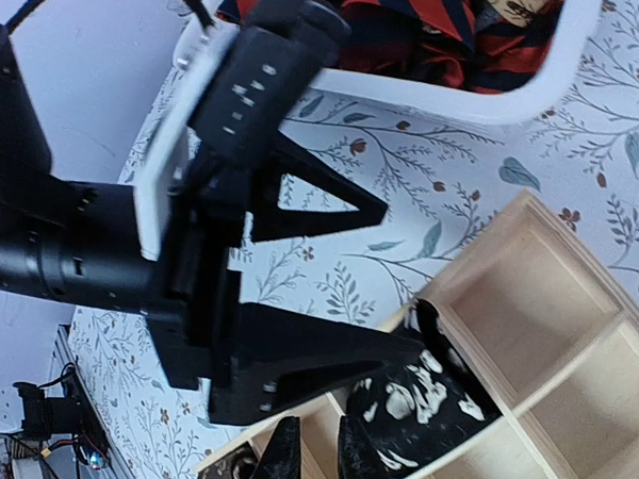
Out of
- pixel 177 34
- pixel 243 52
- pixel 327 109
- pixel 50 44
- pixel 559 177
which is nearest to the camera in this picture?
pixel 243 52

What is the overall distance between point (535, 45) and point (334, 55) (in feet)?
0.696

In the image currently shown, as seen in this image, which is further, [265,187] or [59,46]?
[59,46]

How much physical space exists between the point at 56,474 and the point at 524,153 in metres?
0.943

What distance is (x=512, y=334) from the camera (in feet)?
0.638

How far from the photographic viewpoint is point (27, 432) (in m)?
0.354

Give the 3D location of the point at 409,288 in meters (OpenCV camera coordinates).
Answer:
(0.061, 0.034, 0.241)

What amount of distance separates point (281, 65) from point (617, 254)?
0.213m

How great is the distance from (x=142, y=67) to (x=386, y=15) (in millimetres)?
542

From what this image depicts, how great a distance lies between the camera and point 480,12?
0.224 meters

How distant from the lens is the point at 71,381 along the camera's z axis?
19.89 inches

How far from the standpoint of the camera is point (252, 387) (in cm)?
11.8

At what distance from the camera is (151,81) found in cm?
58.7

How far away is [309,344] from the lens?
113 millimetres

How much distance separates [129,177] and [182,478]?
451 millimetres

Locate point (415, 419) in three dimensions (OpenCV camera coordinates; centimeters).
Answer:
(4.6, 8.6, 15.4)

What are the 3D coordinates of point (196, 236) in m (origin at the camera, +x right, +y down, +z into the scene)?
(-0.044, -0.001, 0.126)

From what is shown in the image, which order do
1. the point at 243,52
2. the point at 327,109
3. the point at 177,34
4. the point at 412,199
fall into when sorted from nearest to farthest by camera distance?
the point at 243,52 < the point at 412,199 < the point at 327,109 < the point at 177,34

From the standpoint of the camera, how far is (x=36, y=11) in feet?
1.240

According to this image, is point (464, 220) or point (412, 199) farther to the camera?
point (412, 199)

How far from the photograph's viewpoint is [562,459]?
0.154 m

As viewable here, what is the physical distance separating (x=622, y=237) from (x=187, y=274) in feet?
0.767

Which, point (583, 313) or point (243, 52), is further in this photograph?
point (583, 313)
